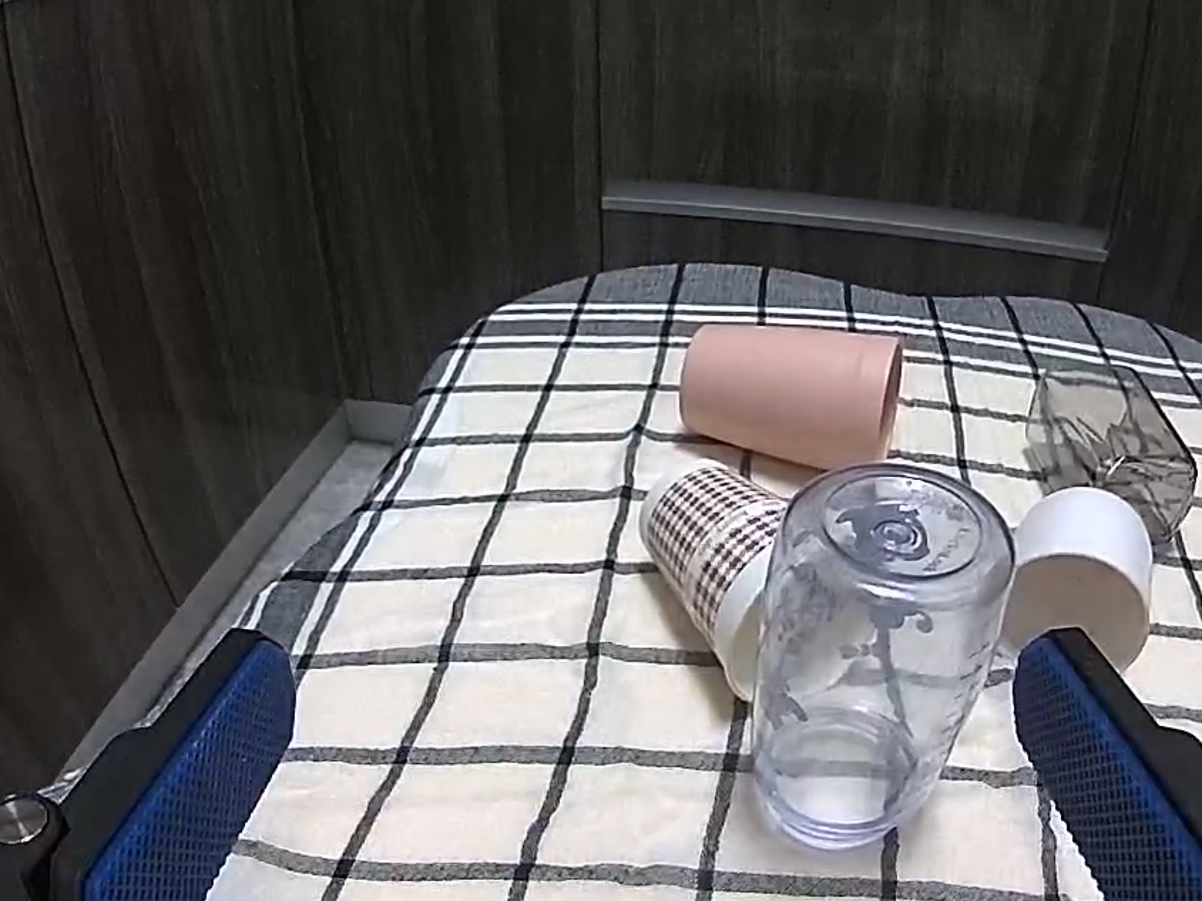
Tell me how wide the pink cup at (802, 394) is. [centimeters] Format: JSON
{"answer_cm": 6.7}
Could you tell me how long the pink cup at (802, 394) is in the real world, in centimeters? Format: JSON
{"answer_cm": 11.0}
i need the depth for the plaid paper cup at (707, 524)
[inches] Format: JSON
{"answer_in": 13.2}
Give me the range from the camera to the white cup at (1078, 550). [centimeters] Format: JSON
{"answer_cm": 30.2}
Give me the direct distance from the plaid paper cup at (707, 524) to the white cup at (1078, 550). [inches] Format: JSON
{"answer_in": 5.7}
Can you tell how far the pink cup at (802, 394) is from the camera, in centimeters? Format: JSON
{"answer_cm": 42.3}
